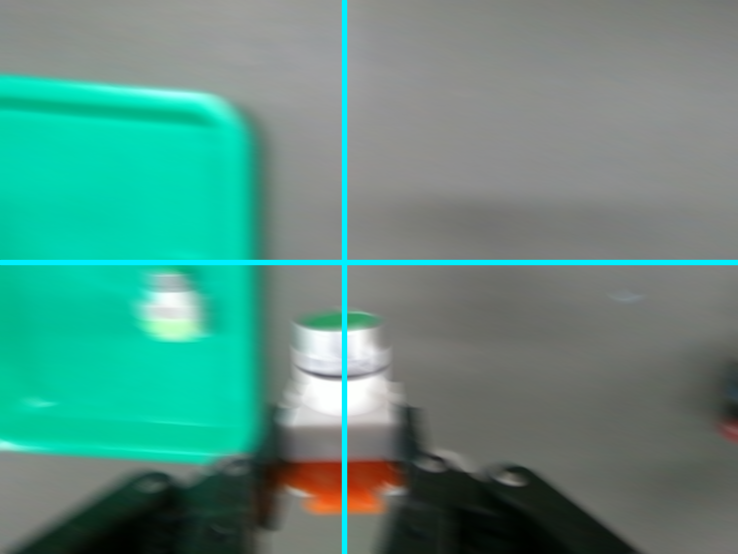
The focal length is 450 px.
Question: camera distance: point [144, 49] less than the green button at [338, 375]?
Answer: No.

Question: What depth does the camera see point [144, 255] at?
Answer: 15.1 inches.

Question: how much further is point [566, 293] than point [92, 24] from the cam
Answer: 3.0 inches.

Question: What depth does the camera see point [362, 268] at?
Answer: 15.2 inches.

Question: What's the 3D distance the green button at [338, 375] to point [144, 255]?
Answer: 12.0 inches.

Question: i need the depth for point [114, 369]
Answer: 16.7 inches.

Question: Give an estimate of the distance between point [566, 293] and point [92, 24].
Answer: 16.9 inches.

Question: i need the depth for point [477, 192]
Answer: 14.3 inches.

